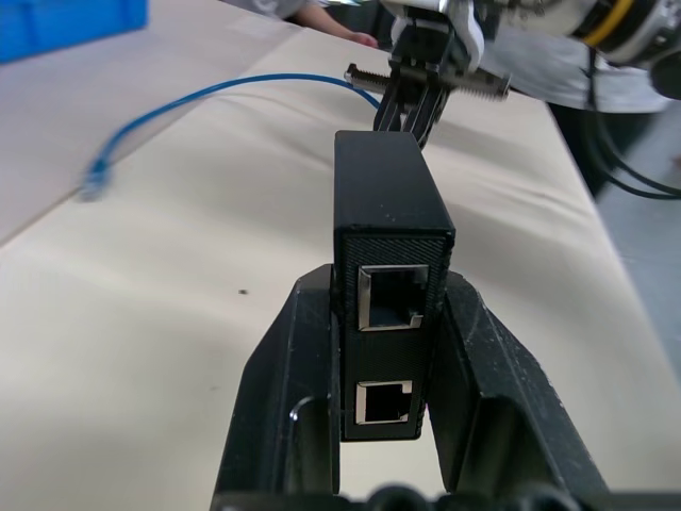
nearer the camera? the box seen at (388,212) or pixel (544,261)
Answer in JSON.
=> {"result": "box seen at (388,212)"}
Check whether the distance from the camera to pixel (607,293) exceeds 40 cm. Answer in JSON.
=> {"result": false}
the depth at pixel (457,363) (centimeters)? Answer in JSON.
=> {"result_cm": 7}
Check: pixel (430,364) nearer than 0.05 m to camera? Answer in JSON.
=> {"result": false}
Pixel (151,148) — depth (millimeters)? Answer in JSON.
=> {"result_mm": 306}
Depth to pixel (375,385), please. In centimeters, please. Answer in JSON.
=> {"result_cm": 8}
